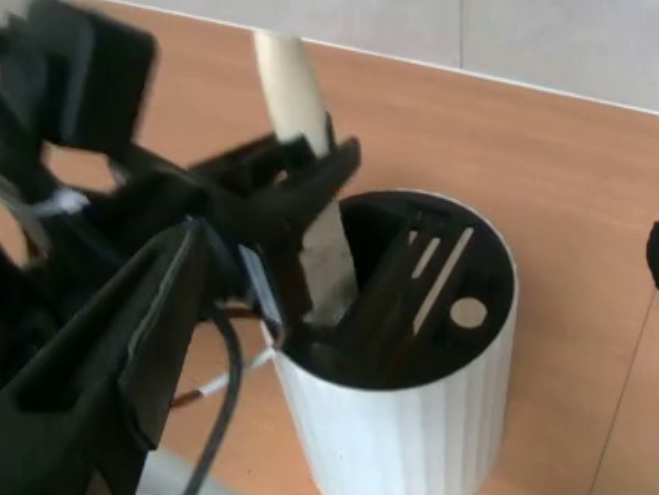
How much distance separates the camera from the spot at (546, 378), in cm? 49.5 cm
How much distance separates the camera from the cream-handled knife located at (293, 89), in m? 0.307 m
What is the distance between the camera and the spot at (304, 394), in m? 0.328 m
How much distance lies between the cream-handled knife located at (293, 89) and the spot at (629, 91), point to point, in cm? 57.7 cm
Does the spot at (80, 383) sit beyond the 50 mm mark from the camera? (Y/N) Y
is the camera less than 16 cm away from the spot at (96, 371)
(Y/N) Y
